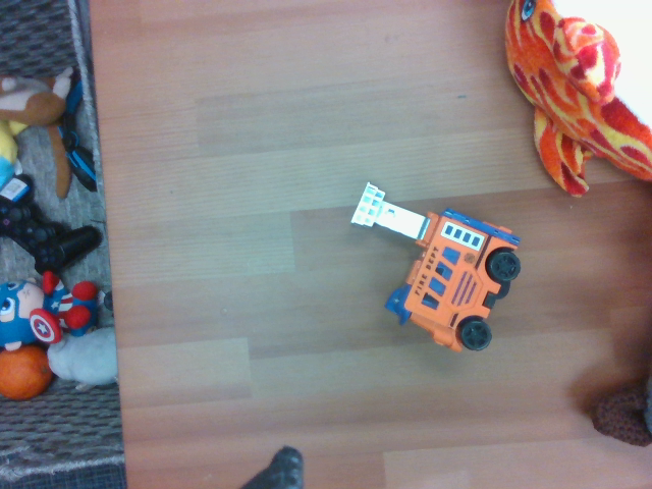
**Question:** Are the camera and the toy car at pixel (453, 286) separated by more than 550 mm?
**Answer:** nope

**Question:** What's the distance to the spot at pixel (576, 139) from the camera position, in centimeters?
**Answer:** 35.1

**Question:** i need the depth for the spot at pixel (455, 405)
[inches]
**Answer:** 15.0

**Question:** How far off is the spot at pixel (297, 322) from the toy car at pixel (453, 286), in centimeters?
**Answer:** 10.1

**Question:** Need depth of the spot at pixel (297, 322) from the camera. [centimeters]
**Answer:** 38.6

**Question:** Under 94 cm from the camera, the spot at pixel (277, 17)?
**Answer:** yep

